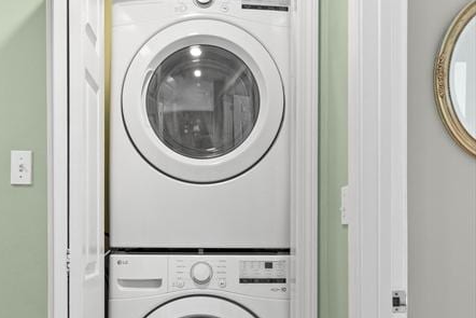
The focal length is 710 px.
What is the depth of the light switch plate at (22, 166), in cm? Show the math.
Edge pixels: (21, 150), (21, 186)
Actual size ≈ 12.4 cm
Size in the image = 186 − 150 = 36 px
Depth = focal length × actual size / size in the image = 710 × 12.4 / 36 = 244.6 cm
